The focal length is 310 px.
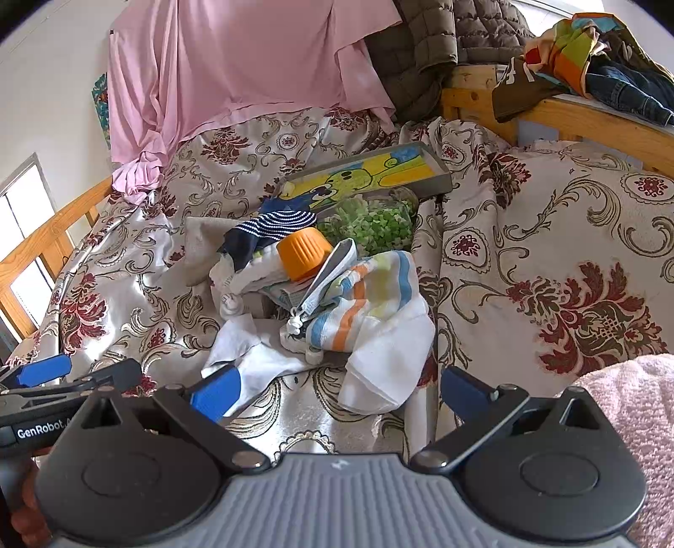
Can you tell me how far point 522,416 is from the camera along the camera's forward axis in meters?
0.07

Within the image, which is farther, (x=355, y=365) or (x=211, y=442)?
(x=355, y=365)

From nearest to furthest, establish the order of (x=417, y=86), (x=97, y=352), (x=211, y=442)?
(x=211, y=442) → (x=97, y=352) → (x=417, y=86)

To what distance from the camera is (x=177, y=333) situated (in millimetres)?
360

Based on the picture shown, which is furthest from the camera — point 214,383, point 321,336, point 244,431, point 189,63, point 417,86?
point 189,63

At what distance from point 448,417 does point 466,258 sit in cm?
18.6

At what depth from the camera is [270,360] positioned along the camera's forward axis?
0.899 feet

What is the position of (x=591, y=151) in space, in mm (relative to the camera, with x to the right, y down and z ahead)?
(358, -203, 304)

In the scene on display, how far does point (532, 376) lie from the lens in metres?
0.22

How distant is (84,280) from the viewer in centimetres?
39.8

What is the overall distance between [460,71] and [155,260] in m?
0.89

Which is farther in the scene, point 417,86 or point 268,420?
point 417,86

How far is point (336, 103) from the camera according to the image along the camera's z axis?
1022 millimetres

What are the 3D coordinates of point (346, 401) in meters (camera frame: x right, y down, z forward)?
(0.005, 0.088, 0.247)

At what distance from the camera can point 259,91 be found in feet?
3.21

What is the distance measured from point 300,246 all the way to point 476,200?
282 mm

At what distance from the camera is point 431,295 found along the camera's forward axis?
32.4 cm

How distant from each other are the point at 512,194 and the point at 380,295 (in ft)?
0.90

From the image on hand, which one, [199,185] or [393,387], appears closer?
[393,387]

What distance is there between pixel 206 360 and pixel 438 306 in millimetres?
236

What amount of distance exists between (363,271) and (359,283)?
13 millimetres

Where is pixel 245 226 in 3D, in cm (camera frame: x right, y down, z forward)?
(-10.6, -7.4, 33.1)

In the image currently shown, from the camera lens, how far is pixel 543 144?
0.43 metres
